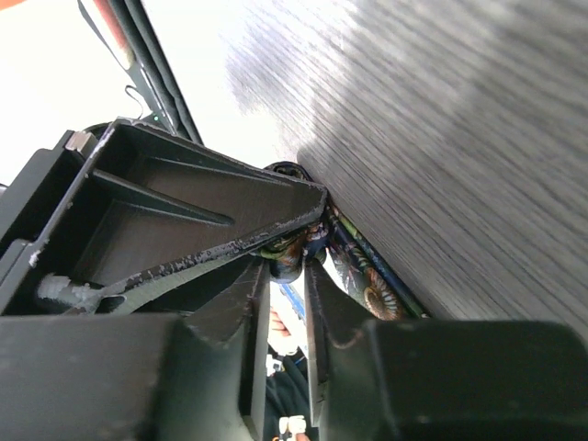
Could you tell me how far to the left or right the fabric near <370, 282> is from the fingers? (in centimeters) A rough figure will do.
Right by 3 cm
